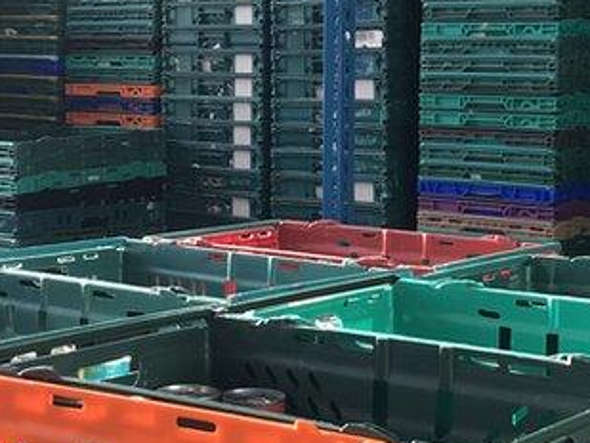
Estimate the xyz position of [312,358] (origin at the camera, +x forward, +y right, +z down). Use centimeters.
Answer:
(282, 3, 23)

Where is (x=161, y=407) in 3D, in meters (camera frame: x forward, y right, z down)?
(2.14, -0.17, 0.23)

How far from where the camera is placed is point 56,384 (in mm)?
2263

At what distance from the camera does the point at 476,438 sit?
2.64 meters

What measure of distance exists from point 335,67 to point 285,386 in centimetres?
359

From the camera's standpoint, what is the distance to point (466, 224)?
7.10 metres

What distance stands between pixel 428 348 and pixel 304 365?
26cm

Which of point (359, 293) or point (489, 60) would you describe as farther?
point (489, 60)

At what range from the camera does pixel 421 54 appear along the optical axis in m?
7.24

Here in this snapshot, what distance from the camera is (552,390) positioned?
8.35 ft

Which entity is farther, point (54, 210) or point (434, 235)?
point (54, 210)

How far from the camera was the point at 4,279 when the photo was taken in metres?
3.52

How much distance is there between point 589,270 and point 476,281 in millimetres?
316

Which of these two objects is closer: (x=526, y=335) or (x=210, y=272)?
(x=526, y=335)

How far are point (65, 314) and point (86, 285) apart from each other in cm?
10

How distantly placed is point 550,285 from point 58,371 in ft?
5.72

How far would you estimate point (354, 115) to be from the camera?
6934 mm

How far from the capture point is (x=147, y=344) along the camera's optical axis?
281 cm

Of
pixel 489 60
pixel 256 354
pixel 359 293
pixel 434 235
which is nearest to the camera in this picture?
pixel 256 354

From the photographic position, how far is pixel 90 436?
7.24 ft

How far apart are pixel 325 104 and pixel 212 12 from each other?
177 centimetres

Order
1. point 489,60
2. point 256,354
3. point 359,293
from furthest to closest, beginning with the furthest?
point 489,60 > point 359,293 > point 256,354

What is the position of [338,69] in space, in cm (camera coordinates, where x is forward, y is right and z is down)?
(634, 16, -56)
